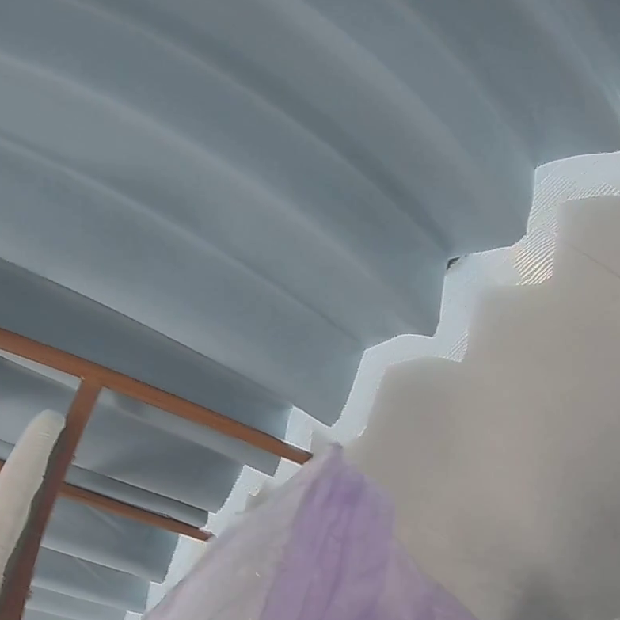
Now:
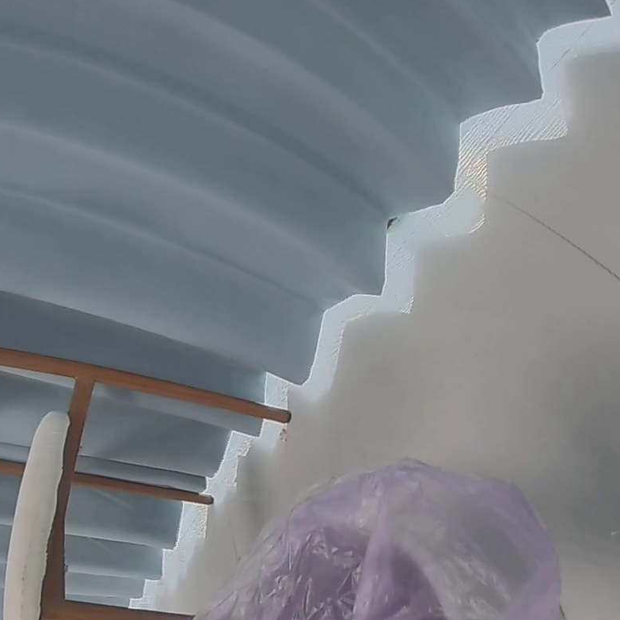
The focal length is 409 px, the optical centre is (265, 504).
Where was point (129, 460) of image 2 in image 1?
[128, 480]
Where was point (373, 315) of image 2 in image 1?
[420, 360]
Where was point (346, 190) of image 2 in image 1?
[410, 218]
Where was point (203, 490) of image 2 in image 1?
[203, 525]
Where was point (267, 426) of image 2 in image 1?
[284, 466]
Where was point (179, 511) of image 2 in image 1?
[174, 544]
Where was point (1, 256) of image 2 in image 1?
[21, 226]
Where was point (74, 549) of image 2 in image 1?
[53, 566]
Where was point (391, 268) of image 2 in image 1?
[446, 311]
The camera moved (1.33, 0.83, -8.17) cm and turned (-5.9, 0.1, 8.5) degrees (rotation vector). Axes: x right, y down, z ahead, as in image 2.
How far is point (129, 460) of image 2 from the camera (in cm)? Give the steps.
Same point in image 1: (128, 480)
Lens distortion: small
Corrected for the turn = (128, 480) rotated by (5.9, -0.1, -8.5) degrees = (121, 458)
Parallax in x = 121 - 129 = -8 px, too small to triangulate
Estimated depth ≈ 86.4 cm
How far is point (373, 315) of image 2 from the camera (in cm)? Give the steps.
Same point in image 1: (420, 360)
Lens distortion: too large to triangulate
Estimated depth ≈ 61.2 cm
